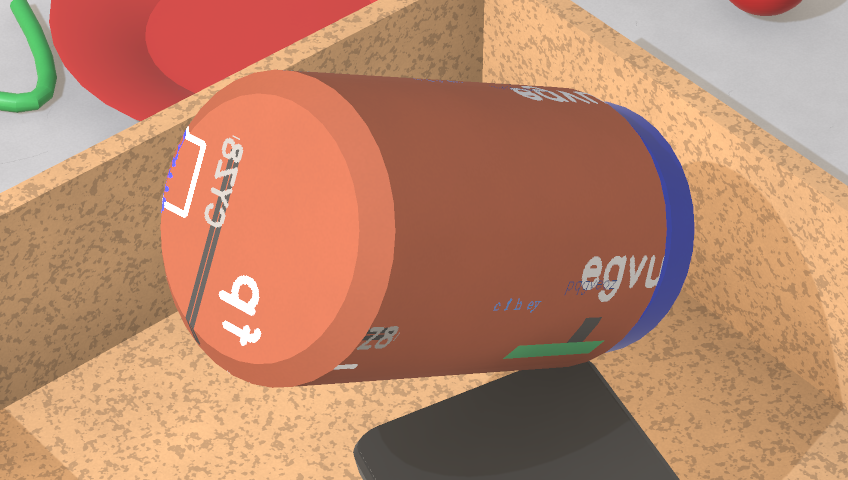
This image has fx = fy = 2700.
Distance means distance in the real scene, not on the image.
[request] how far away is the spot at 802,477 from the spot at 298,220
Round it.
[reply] 0.21 meters
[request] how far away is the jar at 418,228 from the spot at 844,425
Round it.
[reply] 0.21 meters
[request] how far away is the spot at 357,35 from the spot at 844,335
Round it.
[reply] 0.17 meters
